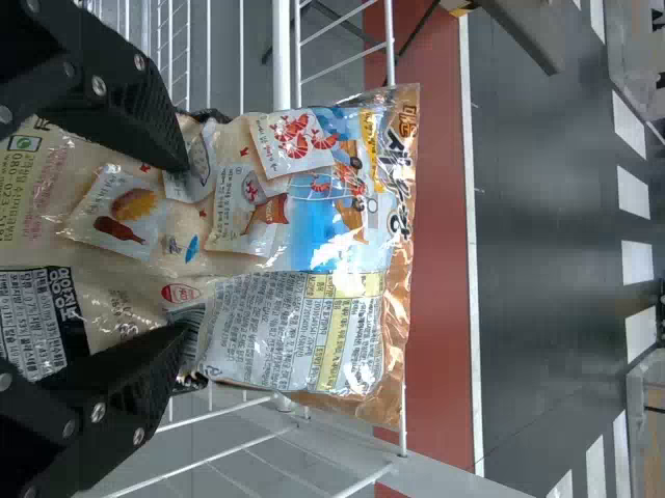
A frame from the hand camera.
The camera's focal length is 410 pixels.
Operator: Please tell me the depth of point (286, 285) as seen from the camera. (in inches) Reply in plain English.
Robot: In this image, the depth of point (286, 285) is roughly 5.0 in.
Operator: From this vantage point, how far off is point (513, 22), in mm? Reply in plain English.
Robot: Seen from the camera, point (513, 22) lies at a depth of 1061 mm.
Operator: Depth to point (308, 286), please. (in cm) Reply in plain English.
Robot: The range from the camera to point (308, 286) is 12.7 cm.
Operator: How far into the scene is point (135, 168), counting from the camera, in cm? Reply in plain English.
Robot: The depth of point (135, 168) is 14.6 cm.
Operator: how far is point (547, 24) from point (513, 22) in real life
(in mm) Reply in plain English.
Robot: Between point (513, 22) and point (547, 24), the distance is 240 mm.
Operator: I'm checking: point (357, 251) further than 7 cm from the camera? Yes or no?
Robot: yes
